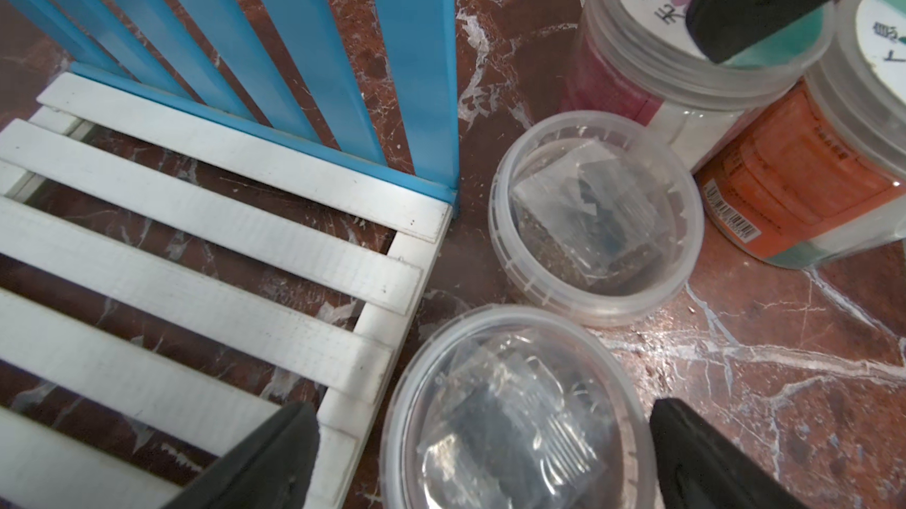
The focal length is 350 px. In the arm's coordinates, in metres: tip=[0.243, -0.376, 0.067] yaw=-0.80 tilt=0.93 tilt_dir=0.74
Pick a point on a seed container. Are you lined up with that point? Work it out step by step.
Seed container: pixel (518, 428)
Where the gripper would land if lowered straight down: (482, 418)
Gap right in the image ≈ 0.009 m
Gap up in the image ≈ -0.002 m
Image right, in the arm's axes = (cos(yaw), sin(yaw)) = (cos(-0.80), sin(-0.80)) = (0.697, -0.717)
Image up, in the arm's axes = (-sin(yaw), cos(yaw)) = (0.717, 0.697)
Move = gap right × image right + gap up × image up = 0.009 × (0.697, -0.717) + (-0.002) × (0.717, 0.697) = (0.005, -0.008) m
New position = tip + move = (0.243, -0.376) + (0.005, -0.008) = (0.248, -0.384) m
Distance to move = √(0.005² + (-0.008)²) = 0.009 m
Lined up (within 0.02 m)? 0.009 < 0.02, so yes
